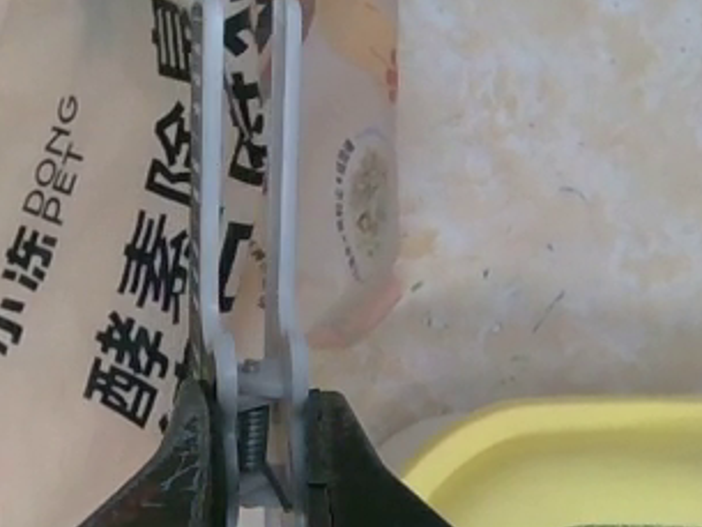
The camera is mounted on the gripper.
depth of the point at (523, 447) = 31.0 centimeters
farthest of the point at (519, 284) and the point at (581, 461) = the point at (519, 284)
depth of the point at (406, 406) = 39.7 centimeters
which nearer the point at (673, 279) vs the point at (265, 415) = the point at (265, 415)
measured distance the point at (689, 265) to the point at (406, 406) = 16.5 centimeters
